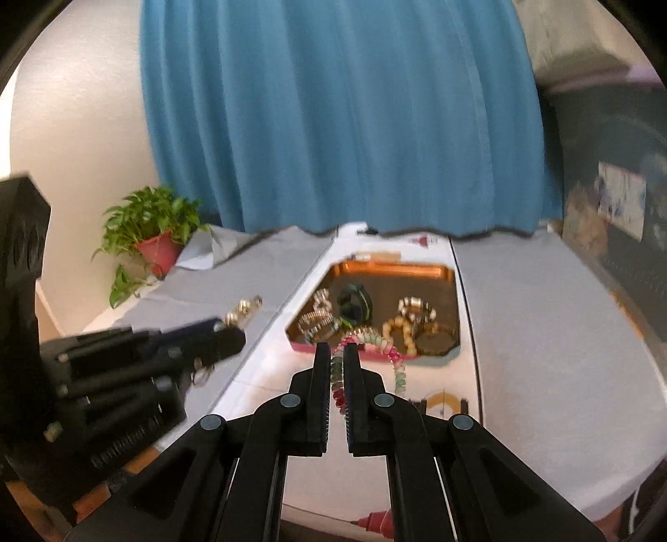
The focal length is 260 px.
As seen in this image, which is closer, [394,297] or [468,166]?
[394,297]

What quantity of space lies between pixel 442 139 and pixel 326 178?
0.333 m

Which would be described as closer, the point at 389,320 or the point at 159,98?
the point at 389,320

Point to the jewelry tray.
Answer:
[385,269]

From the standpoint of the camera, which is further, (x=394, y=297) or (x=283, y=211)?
(x=283, y=211)

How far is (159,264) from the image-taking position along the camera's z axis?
67.5 cm

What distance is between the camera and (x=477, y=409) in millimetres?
225

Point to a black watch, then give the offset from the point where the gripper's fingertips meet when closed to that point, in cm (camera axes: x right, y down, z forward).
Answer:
(353, 300), offset (2.6, -1.0, 24.0)

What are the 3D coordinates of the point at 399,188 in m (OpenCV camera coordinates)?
(0.162, -0.231, 0.591)

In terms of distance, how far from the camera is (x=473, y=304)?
0.380 metres

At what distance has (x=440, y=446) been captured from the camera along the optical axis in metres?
0.063

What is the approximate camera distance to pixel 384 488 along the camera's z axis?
17.5cm

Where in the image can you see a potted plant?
(154, 234)

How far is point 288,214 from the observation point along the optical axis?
2.606ft

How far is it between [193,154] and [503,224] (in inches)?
38.93

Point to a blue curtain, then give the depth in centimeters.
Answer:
(334, 112), 58.5 centimeters

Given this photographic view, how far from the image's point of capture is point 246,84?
0.559 metres

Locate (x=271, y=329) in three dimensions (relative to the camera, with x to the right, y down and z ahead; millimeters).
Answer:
(-106, 79, 417)

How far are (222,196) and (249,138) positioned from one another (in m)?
0.209

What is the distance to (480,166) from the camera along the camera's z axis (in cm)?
47.5

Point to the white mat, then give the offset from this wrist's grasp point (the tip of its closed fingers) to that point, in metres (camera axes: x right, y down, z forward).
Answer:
(272,366), offset (-0.089, 0.082, 0.210)

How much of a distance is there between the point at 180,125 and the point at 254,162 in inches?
13.46
